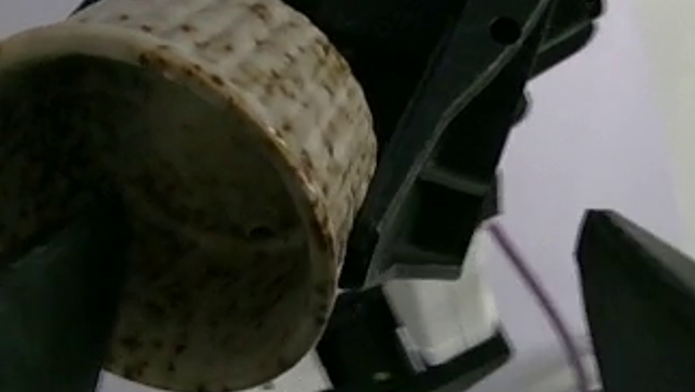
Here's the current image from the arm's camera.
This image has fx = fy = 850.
camera to the cup @ (261, 119) distance pls
Tell me briefly. -> Seen from the camera, the cup @ (261, 119) lies at a depth of 0.125 meters.
